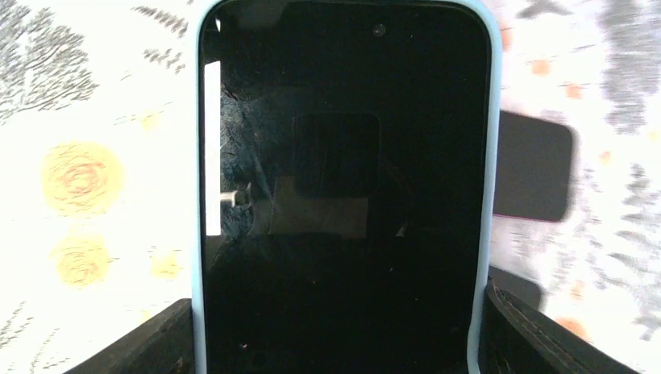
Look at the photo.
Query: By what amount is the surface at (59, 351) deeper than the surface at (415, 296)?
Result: 7.9 cm.
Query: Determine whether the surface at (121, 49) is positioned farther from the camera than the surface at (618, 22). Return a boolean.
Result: False
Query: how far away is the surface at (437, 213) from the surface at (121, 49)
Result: 17.3 cm.
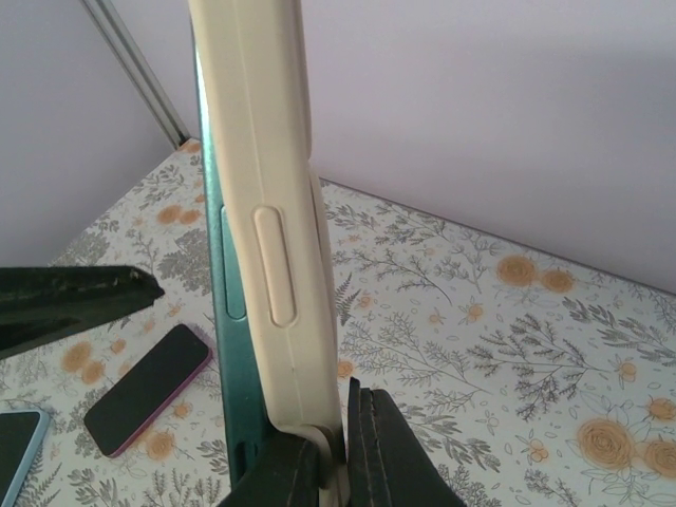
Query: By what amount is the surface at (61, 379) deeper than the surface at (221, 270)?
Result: 46.6 cm.
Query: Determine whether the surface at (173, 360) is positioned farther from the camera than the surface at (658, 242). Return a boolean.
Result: True
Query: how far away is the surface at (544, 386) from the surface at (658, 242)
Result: 15.9 cm.
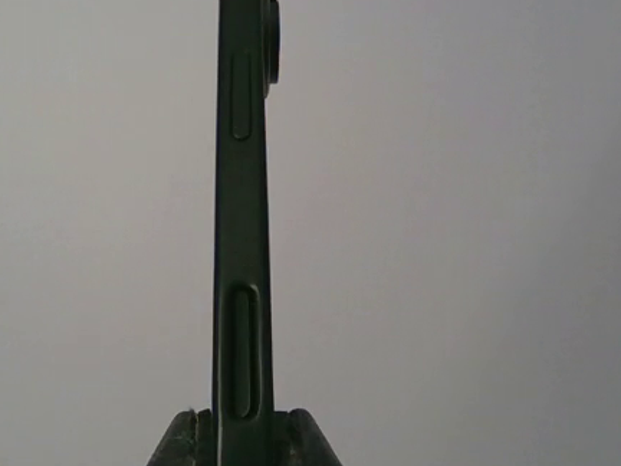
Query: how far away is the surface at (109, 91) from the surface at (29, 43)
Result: 7.2 cm.
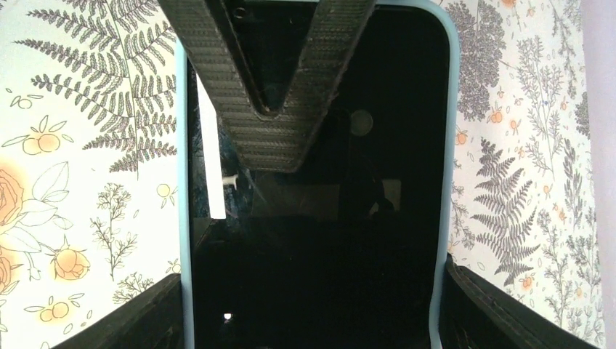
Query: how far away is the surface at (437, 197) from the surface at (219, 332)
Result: 7.1 cm.
